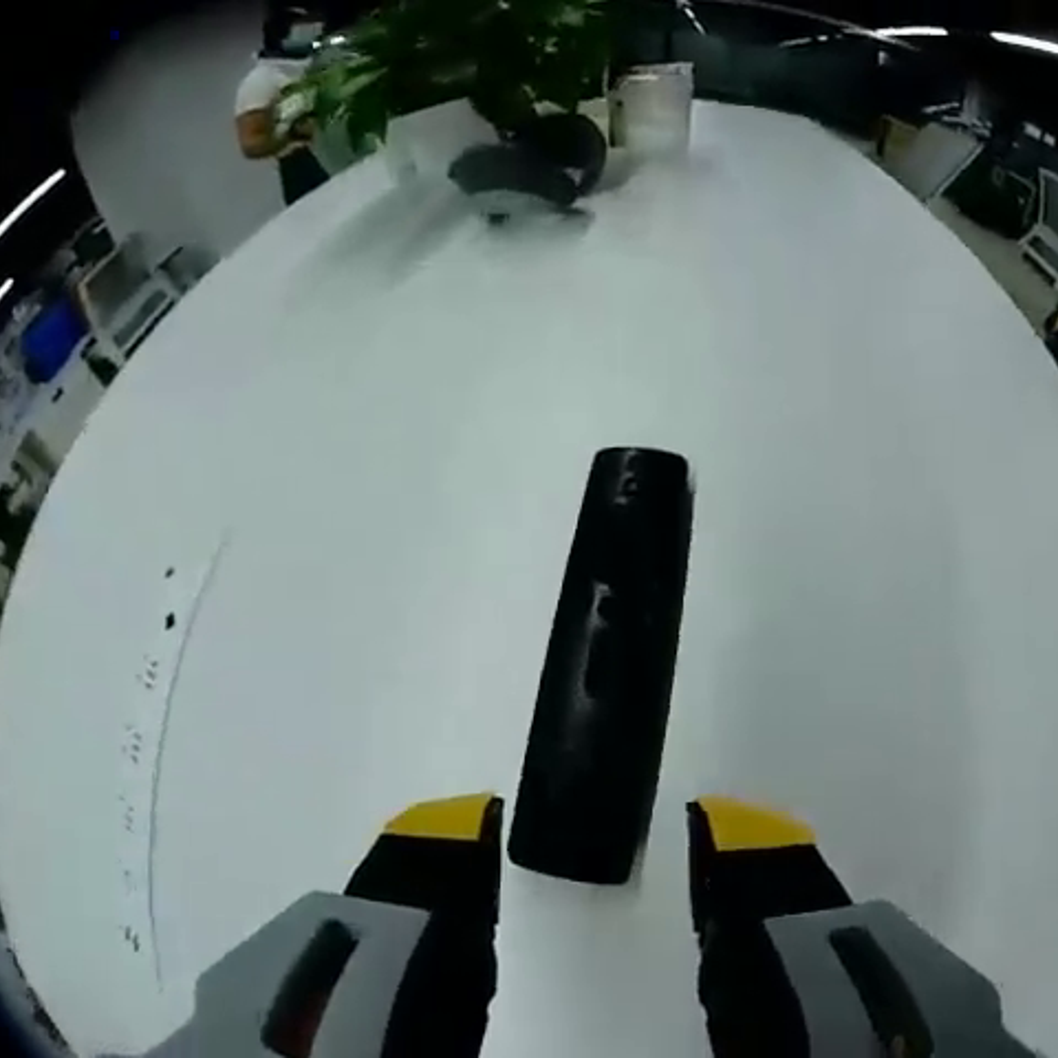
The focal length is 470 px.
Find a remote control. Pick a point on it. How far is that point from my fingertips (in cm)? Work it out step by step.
Where the fingertips would meet: at (591, 745), depth: about 12.4 cm
Remote control: at (605, 666), depth: about 14.6 cm
Ahead = object depth - fingertip depth = 14.6 - 12.4 = 2.2 cm
Right of the fingertips: about 0.4 cm
Down from the fingertips: about -1.8 cm
Straight-line distance = sqrt(ahead^2 + right^2 + down^2) = sqrt(2.2^2 + 0.4^2 + (-1.8)^2) = 2.9 cm
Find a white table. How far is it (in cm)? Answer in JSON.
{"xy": [909, 508], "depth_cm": 17.8}
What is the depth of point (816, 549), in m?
0.17
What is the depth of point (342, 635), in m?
0.17
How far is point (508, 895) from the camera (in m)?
0.13
